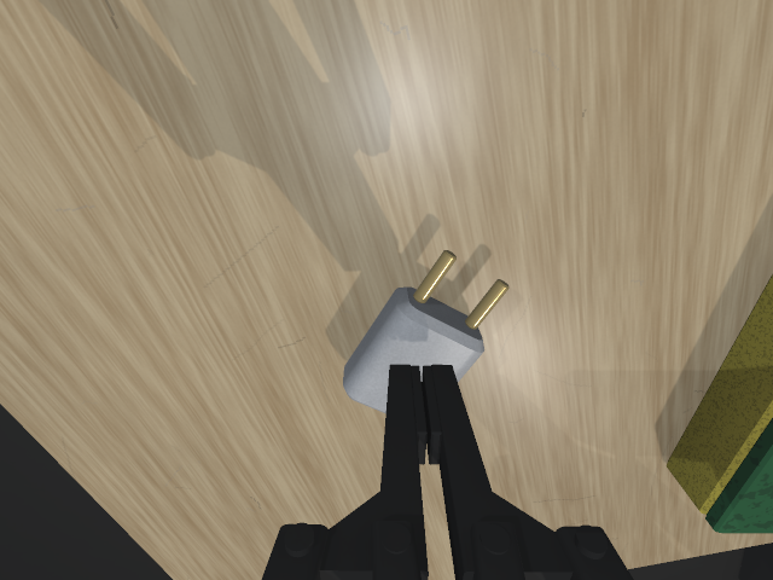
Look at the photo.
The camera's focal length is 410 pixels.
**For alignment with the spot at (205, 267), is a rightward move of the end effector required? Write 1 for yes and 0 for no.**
0

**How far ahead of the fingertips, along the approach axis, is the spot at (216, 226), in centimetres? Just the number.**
2.8

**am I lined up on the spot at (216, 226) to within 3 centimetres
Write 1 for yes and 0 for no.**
0

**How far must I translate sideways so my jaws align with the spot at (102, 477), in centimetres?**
left 12.5

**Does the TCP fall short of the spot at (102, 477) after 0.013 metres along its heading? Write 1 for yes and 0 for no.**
1

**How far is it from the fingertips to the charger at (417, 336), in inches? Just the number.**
0.5

